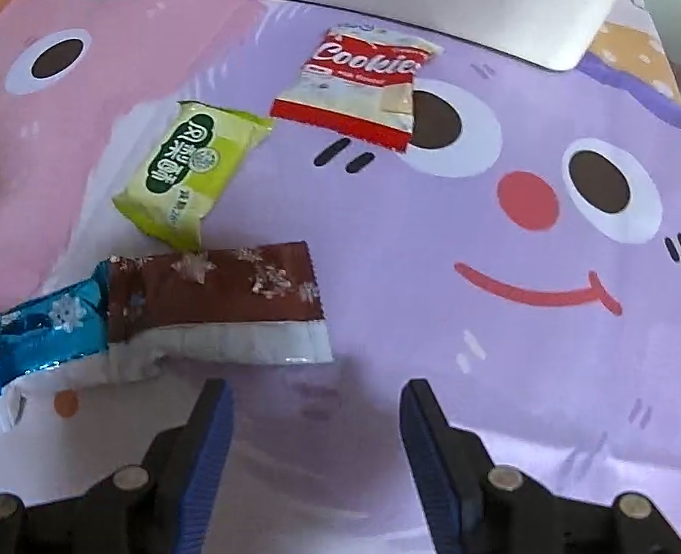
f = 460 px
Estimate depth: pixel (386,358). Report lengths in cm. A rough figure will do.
17
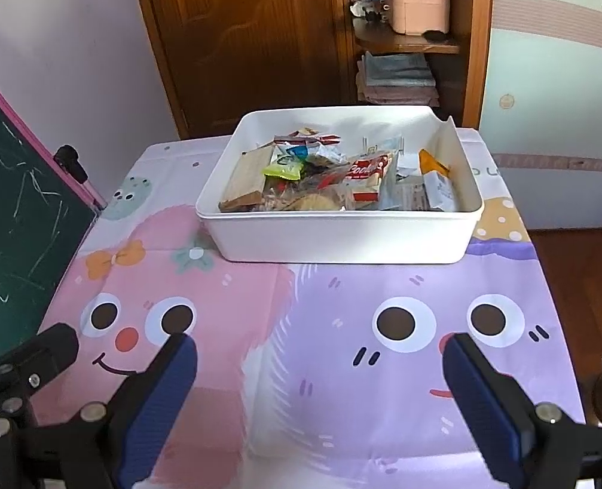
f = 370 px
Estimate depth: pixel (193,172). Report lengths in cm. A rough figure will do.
61
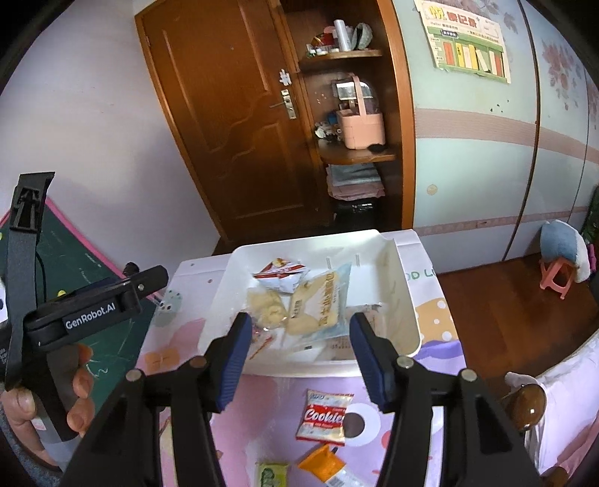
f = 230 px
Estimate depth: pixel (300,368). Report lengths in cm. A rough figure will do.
28
